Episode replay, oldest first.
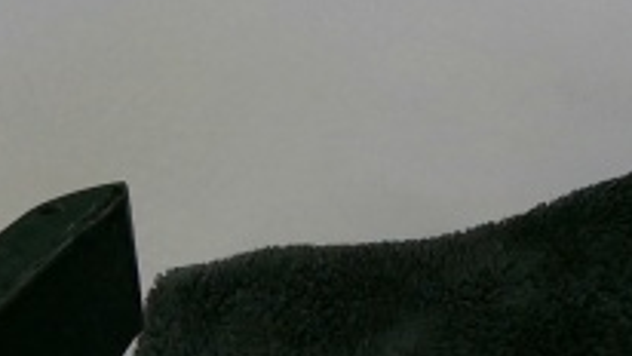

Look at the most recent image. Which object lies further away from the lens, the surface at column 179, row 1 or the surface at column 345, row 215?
the surface at column 179, row 1
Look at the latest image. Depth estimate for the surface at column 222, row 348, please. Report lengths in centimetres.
roughly 16.3 centimetres
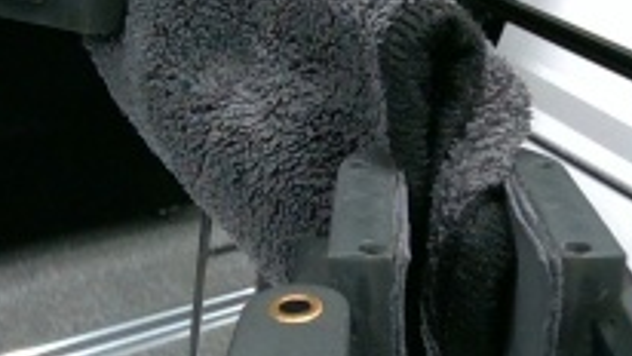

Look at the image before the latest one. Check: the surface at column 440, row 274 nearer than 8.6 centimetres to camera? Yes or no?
no
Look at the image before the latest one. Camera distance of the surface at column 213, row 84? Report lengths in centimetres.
roughly 25.8 centimetres
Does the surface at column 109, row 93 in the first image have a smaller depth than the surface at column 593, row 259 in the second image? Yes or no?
no
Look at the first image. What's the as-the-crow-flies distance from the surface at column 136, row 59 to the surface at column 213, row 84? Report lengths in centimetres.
roughly 4.5 centimetres
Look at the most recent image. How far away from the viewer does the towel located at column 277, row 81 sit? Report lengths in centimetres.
roughly 13.1 centimetres
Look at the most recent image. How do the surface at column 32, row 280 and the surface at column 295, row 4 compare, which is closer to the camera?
the surface at column 295, row 4
